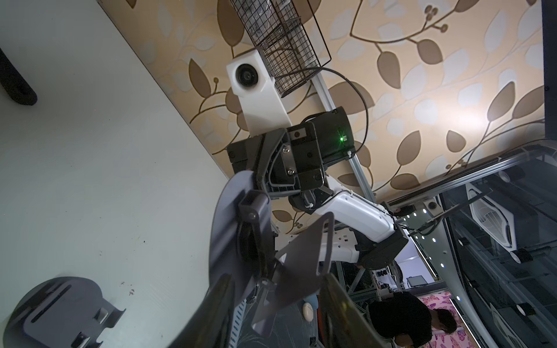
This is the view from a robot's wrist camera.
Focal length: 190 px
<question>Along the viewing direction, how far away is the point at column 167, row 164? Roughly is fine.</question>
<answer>0.48 metres, roughly.</answer>
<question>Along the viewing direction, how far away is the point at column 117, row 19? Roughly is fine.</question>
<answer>0.58 metres, roughly.</answer>
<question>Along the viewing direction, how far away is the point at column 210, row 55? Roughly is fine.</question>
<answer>0.60 metres, roughly.</answer>
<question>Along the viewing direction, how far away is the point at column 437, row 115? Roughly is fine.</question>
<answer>0.60 metres, roughly.</answer>
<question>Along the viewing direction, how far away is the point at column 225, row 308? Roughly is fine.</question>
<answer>0.08 metres, roughly.</answer>
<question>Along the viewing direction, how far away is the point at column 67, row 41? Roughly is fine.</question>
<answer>0.39 metres, roughly.</answer>
